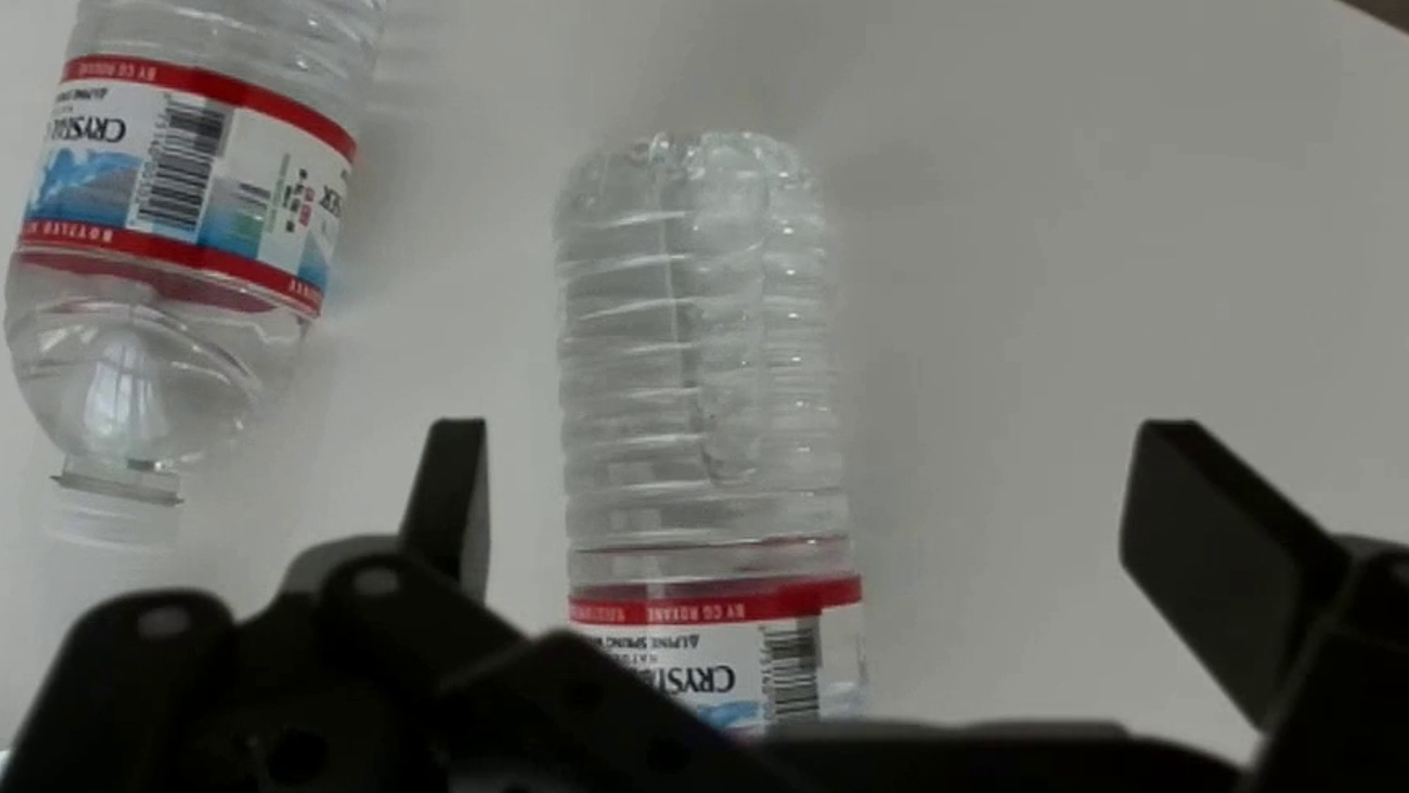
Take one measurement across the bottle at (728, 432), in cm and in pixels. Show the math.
Actual size ≈ 6.0 cm
Edge pixels: (565, 442), (837, 427)
Apparent size = √((837 − 565)² + (442 − 427)²) = 272 px
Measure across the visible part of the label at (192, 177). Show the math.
Actual size ≈ 4.1 cm
Edge pixels: (172, 263), (218, 74)
Apparent size = √((218 − 172)² + (263 − 74)²) = 195 px
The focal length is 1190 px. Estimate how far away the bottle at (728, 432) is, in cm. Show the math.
Depth = focal length × actual size / apparent size = 1190 × 6.0 / 272 = 26.2 cm
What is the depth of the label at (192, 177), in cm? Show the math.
Depth = focal length × actual size / apparent size = 1190 × 4.1 / 195 = 25.0 cm
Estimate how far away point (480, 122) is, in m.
0.31
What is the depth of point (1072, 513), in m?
0.31
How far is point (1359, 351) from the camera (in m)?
0.32
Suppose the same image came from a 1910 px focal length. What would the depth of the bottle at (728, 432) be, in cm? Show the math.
Depth = focal length × actual size / apparent size = 1910 × 6.0 / 272 = 42.1 cm
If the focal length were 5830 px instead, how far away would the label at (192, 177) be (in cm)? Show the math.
Depth = focal length × actual size / apparent size = 5830 × 4.1 / 195 = 122.6 cm
